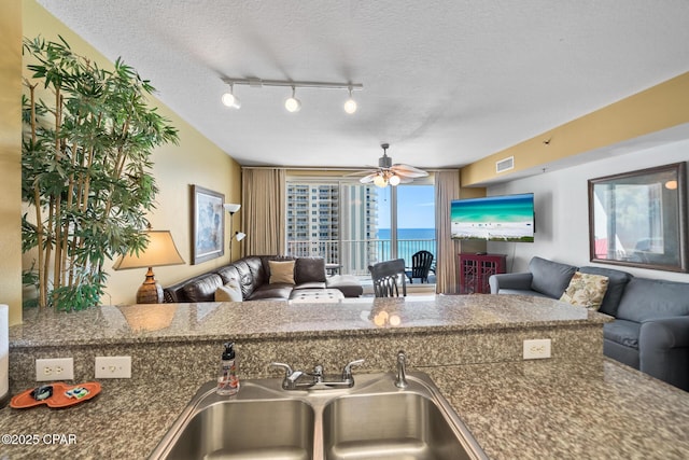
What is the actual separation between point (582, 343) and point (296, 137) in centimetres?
339

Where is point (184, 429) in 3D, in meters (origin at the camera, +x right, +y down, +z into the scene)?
(-0.43, 0.54, 0.76)

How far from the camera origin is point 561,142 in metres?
3.21

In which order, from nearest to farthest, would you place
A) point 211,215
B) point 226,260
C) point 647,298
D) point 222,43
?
point 222,43 → point 647,298 → point 211,215 → point 226,260

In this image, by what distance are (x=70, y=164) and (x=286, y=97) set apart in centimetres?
172

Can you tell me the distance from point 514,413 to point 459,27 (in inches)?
75.9

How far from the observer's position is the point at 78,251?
49.7 inches

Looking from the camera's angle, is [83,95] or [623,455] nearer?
[623,455]

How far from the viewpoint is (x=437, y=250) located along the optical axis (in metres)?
5.61

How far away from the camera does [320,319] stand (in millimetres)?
1122

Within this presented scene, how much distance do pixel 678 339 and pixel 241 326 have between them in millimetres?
2938

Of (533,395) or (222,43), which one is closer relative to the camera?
(533,395)

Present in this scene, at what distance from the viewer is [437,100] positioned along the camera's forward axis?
2604 millimetres

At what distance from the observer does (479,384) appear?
932 millimetres

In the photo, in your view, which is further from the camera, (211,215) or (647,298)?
(211,215)

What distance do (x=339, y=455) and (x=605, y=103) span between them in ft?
11.8

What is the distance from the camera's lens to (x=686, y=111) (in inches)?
82.4

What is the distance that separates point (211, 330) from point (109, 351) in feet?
1.06

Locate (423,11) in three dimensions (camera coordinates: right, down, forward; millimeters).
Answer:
(430, -1189, 1524)

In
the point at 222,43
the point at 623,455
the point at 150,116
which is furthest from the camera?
the point at 222,43

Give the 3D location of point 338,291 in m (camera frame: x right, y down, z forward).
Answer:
(-0.09, 0.90, 4.09)

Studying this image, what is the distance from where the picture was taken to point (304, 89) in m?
2.38

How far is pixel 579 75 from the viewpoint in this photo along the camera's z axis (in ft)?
7.11
